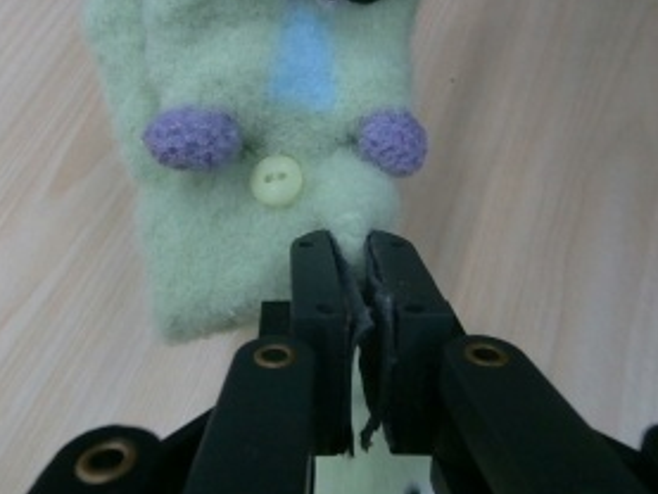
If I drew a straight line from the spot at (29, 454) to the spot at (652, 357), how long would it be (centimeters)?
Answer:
Looks like 19.1cm.
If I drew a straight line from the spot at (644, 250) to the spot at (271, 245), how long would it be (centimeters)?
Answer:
Looks like 13.3cm.
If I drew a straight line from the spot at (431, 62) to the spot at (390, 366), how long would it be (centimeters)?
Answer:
Looks like 15.8cm.
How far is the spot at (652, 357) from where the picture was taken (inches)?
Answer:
Somewhere near 6.2in.
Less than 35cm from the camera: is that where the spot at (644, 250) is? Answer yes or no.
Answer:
Yes
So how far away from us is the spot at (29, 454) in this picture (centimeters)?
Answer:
The depth is 15.6cm.
